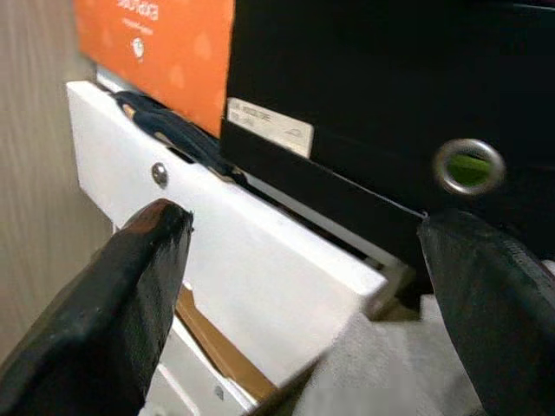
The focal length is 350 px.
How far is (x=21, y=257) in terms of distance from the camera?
17.24 inches

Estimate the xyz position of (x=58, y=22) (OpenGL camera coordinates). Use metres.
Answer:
(-0.206, 0.174, -0.338)

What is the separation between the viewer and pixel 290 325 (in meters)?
0.251

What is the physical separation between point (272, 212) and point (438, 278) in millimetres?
163

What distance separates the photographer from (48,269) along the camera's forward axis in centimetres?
47.2

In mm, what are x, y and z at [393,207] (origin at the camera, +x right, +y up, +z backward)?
(58, -1, -176)

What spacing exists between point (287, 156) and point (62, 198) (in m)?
0.345

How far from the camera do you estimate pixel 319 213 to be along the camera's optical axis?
8.67 inches

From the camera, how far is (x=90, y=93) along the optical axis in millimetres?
363

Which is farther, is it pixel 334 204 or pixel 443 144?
pixel 334 204

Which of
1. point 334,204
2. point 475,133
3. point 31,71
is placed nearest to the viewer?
point 475,133

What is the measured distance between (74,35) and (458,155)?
0.375 metres

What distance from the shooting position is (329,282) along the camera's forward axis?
21.5 centimetres

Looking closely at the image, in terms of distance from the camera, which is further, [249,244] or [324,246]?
[249,244]

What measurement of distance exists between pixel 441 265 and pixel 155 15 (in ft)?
0.911

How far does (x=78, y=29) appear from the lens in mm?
351

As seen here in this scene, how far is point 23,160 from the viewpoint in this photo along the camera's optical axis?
0.382 meters

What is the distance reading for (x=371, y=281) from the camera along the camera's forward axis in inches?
7.87

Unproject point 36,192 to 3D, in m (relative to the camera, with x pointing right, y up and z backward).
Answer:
(-0.275, 0.015, -0.409)

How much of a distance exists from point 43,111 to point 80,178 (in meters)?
0.090

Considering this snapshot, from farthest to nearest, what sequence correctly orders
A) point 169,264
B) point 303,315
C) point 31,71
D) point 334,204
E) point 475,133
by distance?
point 31,71 > point 303,315 > point 334,204 > point 475,133 > point 169,264

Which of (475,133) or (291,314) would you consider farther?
(291,314)

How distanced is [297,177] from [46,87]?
30.2cm
